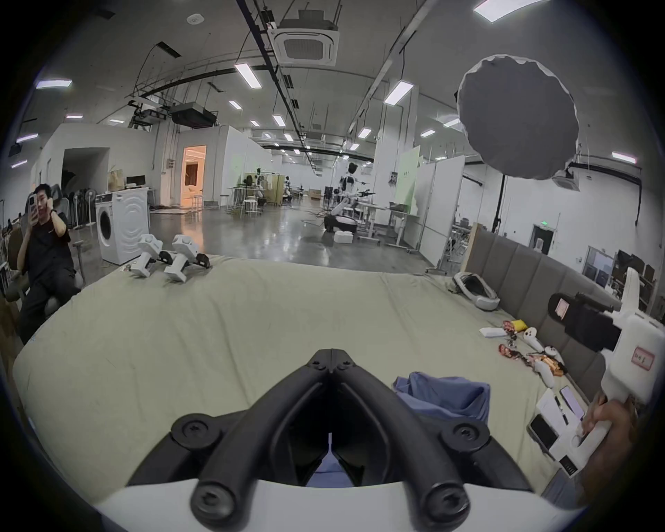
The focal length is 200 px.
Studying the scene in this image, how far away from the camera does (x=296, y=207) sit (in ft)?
21.270

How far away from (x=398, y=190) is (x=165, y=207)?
7259mm

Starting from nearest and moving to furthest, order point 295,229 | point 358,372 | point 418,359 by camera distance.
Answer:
point 358,372, point 418,359, point 295,229

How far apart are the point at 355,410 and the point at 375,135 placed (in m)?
7.787

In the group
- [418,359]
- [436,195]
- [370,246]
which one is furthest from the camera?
[370,246]

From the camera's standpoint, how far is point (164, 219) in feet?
12.829

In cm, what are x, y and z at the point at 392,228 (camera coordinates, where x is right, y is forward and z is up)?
(167.2, 527.6, 108.5)

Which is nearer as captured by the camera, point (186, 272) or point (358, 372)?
point (358, 372)

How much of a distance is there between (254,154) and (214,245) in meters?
5.552

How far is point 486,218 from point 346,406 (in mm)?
9991

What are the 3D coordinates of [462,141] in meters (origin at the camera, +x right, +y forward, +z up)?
(5.037, 5.514, 4.886)

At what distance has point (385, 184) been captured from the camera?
549.6 centimetres

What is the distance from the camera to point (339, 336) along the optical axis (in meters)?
0.526

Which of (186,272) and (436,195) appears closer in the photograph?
(186,272)

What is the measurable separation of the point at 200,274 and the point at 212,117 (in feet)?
24.522

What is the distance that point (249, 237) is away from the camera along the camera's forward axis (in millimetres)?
3248

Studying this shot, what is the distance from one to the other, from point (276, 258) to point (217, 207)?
196.87 inches

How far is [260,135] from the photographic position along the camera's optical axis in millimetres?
6268

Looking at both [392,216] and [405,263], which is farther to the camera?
[392,216]

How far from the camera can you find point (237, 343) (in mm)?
433

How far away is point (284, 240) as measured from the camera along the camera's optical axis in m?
3.274

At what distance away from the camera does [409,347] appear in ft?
1.673

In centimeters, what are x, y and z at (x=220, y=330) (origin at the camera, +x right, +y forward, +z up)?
(-30.1, 45.6, -17.3)
